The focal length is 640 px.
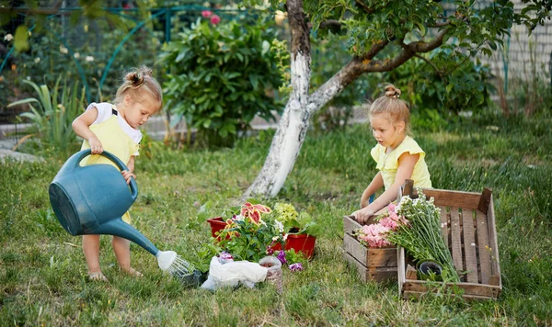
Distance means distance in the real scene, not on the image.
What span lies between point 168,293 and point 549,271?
6.58 ft

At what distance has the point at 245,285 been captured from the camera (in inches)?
126

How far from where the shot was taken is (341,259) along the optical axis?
149 inches

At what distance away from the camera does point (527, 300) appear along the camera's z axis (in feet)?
9.84

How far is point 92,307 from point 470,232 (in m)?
2.00

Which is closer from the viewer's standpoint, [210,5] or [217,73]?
[217,73]

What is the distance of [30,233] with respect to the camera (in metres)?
4.13

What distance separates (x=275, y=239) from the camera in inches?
139

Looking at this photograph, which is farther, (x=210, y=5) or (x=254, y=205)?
(x=210, y=5)

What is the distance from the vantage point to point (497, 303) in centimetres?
297

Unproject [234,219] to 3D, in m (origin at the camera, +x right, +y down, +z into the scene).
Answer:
(-0.24, 0.32, 3.64)

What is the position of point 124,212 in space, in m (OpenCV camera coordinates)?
(-0.76, 0.25, 3.18)

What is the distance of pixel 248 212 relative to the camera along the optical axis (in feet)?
11.9

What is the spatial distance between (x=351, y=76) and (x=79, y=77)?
4.60 meters

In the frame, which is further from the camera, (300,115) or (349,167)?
(349,167)

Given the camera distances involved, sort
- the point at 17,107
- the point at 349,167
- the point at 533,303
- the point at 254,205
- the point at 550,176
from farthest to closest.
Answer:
the point at 17,107, the point at 349,167, the point at 550,176, the point at 254,205, the point at 533,303

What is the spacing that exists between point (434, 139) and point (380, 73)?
1.32 m

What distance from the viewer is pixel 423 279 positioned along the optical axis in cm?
310

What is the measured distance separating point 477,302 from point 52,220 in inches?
108

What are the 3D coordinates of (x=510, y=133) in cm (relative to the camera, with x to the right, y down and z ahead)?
(271, -35, 737)

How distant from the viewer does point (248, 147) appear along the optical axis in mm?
6965

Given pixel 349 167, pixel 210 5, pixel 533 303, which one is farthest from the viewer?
pixel 210 5

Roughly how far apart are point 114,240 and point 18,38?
76.3 inches
